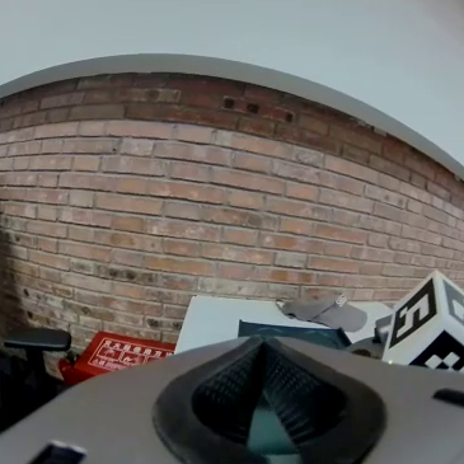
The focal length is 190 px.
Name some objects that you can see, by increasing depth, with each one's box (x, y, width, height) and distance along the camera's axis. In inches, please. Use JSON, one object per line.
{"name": "red box", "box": [60, 332, 115, 53], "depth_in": 19.8}
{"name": "gray cloth", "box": [278, 295, 89, 37], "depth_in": 21.6}

